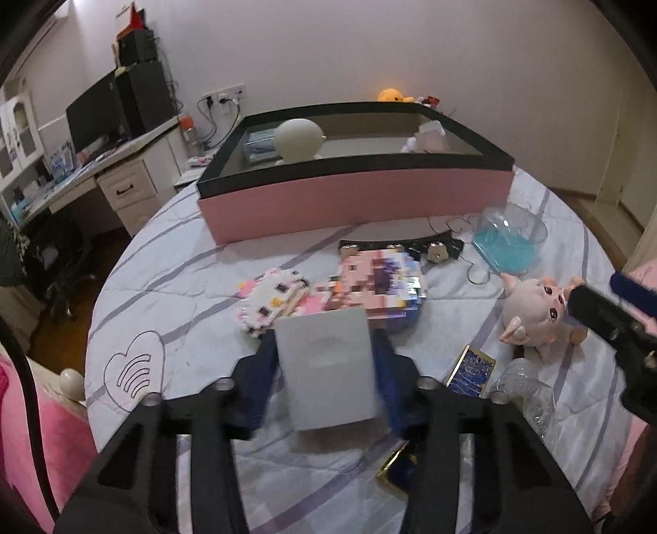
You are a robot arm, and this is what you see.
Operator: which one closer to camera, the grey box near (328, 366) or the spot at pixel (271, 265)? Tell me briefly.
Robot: The grey box near (328, 366) sits closer.
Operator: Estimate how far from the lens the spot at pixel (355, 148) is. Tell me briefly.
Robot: Close to 12.1 inches.
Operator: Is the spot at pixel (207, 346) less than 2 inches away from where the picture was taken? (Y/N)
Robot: N
